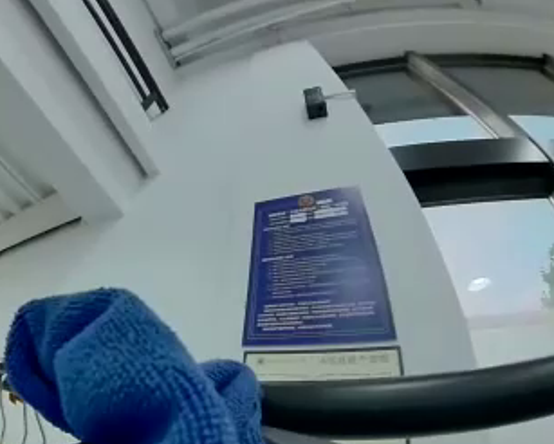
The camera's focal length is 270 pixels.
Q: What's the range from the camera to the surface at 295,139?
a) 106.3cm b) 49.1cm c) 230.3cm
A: a
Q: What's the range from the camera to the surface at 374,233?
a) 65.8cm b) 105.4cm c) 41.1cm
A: a
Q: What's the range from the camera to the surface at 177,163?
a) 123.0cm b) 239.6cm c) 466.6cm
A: a
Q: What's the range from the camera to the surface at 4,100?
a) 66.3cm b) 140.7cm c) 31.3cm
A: a
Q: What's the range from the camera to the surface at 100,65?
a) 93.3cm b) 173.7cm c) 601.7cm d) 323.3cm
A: a
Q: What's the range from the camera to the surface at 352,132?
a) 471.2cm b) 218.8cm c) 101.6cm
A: c
